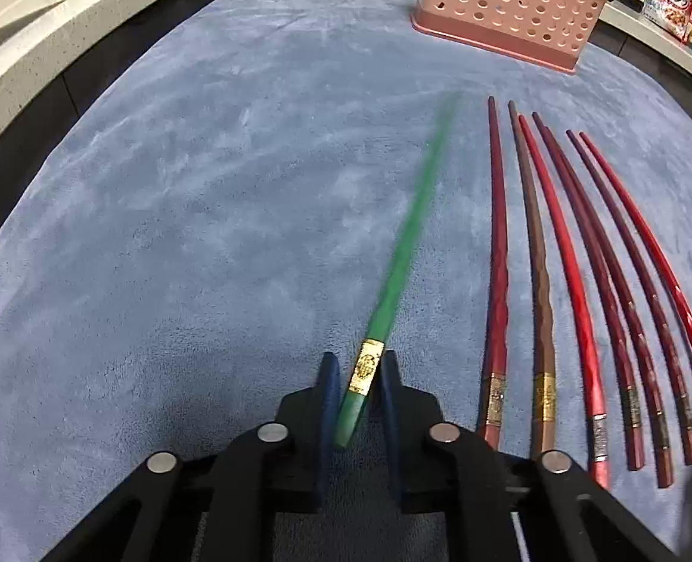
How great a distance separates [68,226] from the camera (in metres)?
0.147

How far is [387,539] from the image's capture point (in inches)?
3.89

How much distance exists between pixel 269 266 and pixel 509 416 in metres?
0.111

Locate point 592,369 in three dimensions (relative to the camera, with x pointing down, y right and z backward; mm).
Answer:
(39, 105, -128)

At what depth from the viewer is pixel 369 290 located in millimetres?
143

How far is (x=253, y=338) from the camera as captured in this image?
0.129 meters

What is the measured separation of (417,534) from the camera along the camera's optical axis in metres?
0.100

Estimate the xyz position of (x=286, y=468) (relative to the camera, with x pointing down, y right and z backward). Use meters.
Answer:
(0.041, -0.013, -0.072)

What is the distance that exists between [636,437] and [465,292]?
107mm

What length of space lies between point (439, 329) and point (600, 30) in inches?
31.88

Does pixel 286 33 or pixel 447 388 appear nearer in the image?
pixel 447 388

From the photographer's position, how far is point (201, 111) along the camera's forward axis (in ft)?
0.632

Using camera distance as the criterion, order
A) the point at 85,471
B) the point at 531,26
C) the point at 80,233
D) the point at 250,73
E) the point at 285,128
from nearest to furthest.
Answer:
1. the point at 85,471
2. the point at 80,233
3. the point at 285,128
4. the point at 250,73
5. the point at 531,26

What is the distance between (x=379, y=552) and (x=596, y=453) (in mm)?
93

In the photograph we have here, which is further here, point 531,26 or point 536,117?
point 531,26

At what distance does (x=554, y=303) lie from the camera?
0.148 meters

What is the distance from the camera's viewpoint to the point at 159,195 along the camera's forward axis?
0.158 meters
